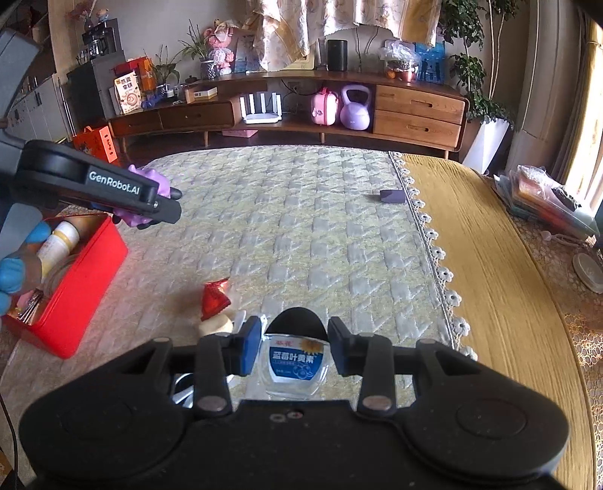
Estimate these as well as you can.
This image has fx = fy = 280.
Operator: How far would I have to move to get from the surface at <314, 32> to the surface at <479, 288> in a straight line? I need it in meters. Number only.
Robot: 1.66
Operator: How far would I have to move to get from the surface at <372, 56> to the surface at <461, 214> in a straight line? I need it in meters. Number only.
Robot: 1.58
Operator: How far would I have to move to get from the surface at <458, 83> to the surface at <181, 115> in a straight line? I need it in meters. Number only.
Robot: 1.79
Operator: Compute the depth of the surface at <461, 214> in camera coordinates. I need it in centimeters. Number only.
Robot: 37
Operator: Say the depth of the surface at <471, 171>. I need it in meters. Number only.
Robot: 0.47
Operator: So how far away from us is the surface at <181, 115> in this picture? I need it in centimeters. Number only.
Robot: 161
